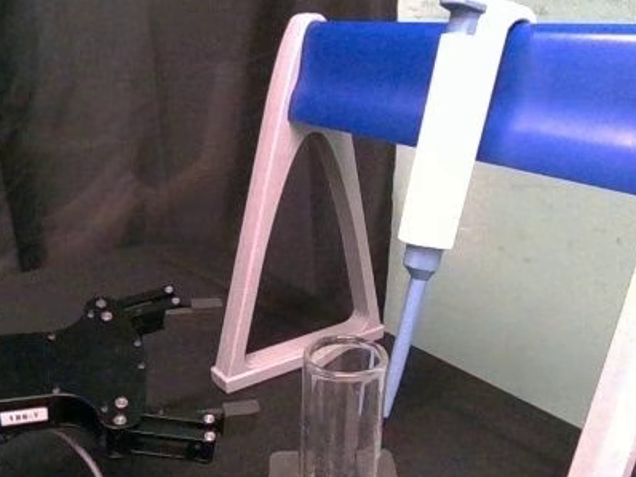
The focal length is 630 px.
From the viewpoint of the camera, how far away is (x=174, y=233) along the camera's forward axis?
32.21 inches

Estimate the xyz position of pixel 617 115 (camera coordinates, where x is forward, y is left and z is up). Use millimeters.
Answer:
(276, -127, 52)

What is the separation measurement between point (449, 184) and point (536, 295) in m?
0.578

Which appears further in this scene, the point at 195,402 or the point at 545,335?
the point at 545,335

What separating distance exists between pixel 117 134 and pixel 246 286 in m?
0.343

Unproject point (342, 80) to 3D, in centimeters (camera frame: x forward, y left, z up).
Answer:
(41.1, -1.5, 10.1)

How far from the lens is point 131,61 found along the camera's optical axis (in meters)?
0.717

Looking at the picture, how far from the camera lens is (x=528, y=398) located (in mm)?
890

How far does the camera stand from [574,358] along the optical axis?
0.818 meters

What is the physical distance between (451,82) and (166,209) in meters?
0.566

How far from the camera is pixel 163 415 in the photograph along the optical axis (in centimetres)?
30.0

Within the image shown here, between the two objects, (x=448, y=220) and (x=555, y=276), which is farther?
(x=555, y=276)

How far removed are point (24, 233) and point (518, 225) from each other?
60.6 centimetres

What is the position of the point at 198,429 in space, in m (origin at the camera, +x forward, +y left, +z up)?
(0.304, 0.059, -0.095)

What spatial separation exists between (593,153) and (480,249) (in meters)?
0.613

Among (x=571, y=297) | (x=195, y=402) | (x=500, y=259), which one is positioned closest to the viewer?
(x=195, y=402)

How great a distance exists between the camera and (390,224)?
0.948 metres

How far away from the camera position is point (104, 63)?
2.297 feet

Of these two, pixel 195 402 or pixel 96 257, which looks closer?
pixel 195 402

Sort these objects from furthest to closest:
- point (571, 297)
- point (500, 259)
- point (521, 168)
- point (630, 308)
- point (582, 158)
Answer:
point (500, 259)
point (571, 297)
point (521, 168)
point (582, 158)
point (630, 308)

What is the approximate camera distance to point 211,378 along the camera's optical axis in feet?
1.647

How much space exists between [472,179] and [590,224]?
0.167 meters

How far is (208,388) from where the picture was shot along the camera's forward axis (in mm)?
490
